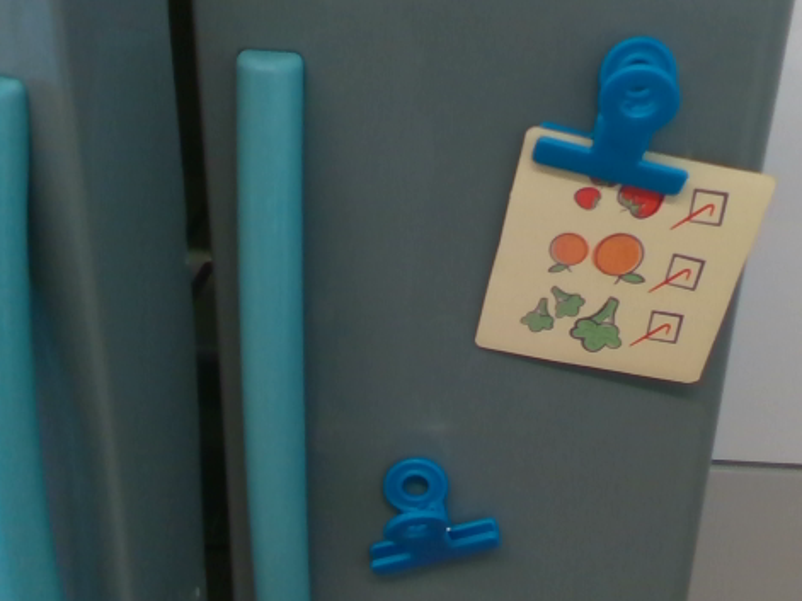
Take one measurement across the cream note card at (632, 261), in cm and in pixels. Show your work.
Actual size: about 7.4 cm
Endpoints: (502, 235), (734, 283)
Size in pixels = sqrt((734 - 502)^2 + (283 - 235)^2) = 237 px
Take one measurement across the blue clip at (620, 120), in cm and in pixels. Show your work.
Actual size: about 4.2 cm
Endpoints: (606, 179), (641, 37)
Size in pixels = sqrt((641 - 606)^2 + (179 - 37)^2) = 146 px
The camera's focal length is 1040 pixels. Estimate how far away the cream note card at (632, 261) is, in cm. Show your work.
Depth = focal length * actual size / size in pixels = 1040 * 7.4 / 237 = 32.5 cm
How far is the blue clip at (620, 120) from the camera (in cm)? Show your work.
Depth = focal length * actual size / size in pixels = 1040 * 4.2 / 146 = 29.9 cm
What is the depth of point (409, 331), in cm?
34.9
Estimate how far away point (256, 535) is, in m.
0.359
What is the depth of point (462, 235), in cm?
33.3
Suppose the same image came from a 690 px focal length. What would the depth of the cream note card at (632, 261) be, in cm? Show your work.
Depth = focal length * actual size / size in pixels = 690 * 7.4 / 237 = 21.5 cm
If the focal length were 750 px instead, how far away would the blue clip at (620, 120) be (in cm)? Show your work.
Depth = focal length * actual size / size in pixels = 750 * 4.2 / 146 = 21.6 cm
